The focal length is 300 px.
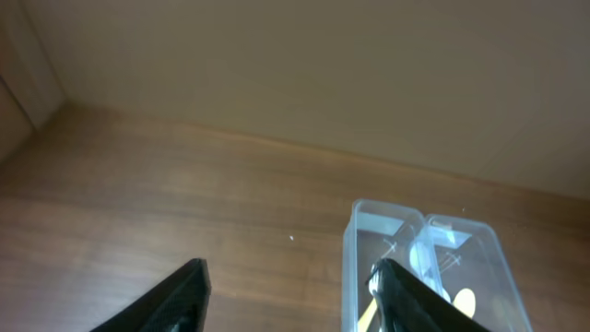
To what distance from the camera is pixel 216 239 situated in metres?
0.55

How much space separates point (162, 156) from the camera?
66.3 cm

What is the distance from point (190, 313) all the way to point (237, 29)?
554 millimetres

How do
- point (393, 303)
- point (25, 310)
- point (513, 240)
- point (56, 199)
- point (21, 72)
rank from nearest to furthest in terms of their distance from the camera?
point (393, 303)
point (25, 310)
point (56, 199)
point (21, 72)
point (513, 240)

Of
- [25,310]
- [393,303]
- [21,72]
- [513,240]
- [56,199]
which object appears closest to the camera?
[393,303]

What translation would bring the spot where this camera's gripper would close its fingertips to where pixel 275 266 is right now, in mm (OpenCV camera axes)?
(-36, 147, 442)

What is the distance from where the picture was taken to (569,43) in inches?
19.50

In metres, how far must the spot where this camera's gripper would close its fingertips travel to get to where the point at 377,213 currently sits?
0.48

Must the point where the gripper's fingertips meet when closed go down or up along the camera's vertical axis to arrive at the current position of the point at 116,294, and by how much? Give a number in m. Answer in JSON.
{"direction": "down", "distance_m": 0.168}

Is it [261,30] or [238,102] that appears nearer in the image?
[261,30]

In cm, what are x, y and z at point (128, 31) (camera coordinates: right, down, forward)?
(-32.3, -26.1, 57.3)

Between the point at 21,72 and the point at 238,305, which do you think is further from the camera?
the point at 21,72

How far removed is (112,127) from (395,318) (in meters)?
0.78

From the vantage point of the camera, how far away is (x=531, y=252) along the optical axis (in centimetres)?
64.3

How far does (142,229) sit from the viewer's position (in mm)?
546

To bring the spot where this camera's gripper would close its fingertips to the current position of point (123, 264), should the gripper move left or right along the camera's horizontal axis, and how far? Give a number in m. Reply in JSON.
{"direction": "left", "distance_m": 0.289}

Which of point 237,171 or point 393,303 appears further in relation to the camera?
point 237,171

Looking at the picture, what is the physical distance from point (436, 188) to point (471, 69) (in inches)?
11.48

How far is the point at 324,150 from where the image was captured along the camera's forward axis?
2.459 ft

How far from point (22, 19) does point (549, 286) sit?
1164mm

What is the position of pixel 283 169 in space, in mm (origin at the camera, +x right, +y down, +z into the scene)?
(-28, 6, 690)

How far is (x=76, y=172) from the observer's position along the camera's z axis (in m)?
0.60

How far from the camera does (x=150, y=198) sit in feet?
1.93

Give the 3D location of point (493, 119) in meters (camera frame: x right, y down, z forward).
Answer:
(0.419, -0.100, 0.628)

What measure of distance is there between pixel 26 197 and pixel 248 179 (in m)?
0.41

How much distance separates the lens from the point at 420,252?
535 millimetres

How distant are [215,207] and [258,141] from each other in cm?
21.2
